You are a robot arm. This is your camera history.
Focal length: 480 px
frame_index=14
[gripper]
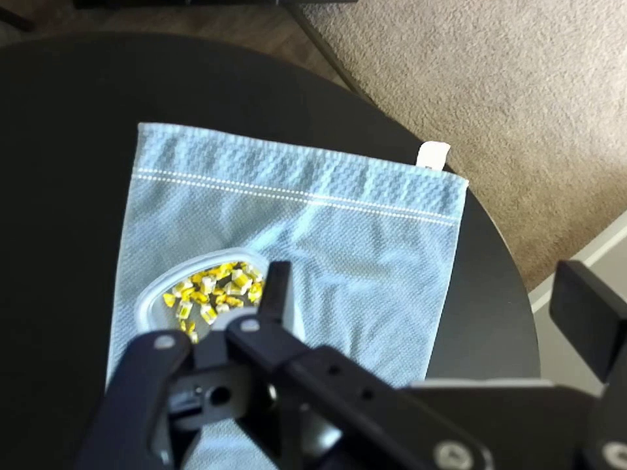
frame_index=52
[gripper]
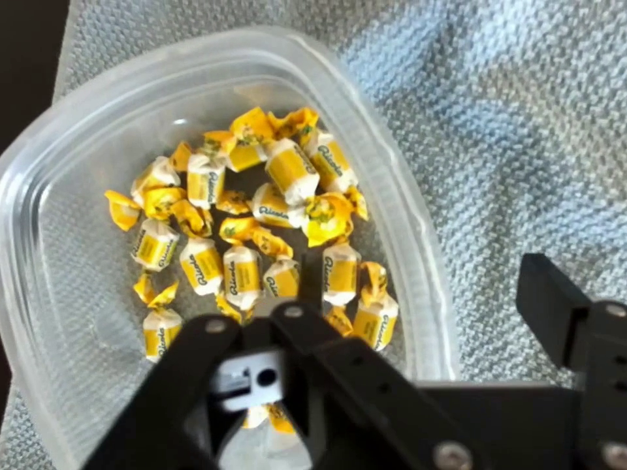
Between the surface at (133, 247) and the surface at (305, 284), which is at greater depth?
the surface at (133, 247)

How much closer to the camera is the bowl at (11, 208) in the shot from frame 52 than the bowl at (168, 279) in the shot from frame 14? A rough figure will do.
35cm

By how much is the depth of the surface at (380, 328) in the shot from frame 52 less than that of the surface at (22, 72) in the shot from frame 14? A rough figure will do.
36cm

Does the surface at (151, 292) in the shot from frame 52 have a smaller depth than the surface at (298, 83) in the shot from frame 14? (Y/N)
Y

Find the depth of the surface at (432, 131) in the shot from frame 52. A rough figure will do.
19cm

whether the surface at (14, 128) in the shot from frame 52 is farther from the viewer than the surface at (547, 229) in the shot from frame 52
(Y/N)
Y

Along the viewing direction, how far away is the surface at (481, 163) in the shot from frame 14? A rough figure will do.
146cm

